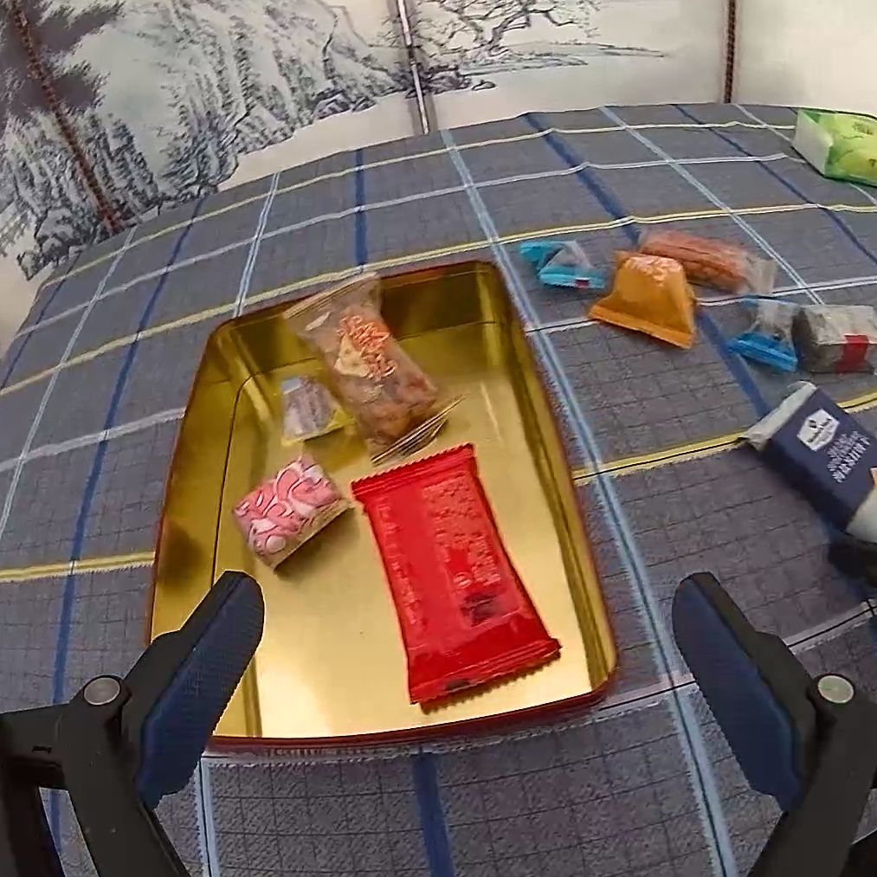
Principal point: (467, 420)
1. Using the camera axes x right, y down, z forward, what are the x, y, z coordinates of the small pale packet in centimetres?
[-8.5, -1.2, 27.5]
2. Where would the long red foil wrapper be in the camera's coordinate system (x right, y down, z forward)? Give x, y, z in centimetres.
[-0.5, 6.0, 21.3]
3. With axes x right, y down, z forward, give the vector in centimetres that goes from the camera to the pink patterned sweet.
[-7.8, 3.5, 23.1]
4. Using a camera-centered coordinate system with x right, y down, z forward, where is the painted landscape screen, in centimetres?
[-32.5, -52.8, 46.5]
